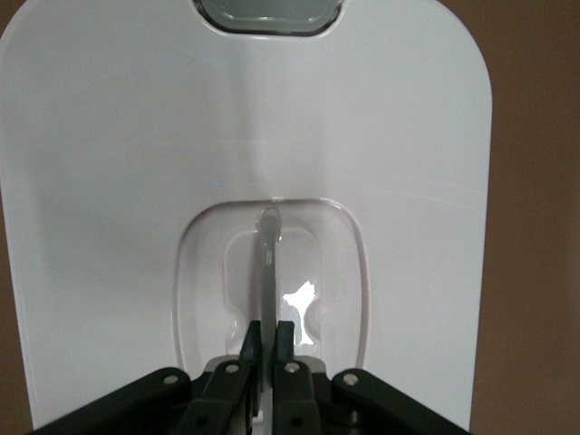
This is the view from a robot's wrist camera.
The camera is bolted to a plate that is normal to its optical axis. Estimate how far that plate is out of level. 11 deg
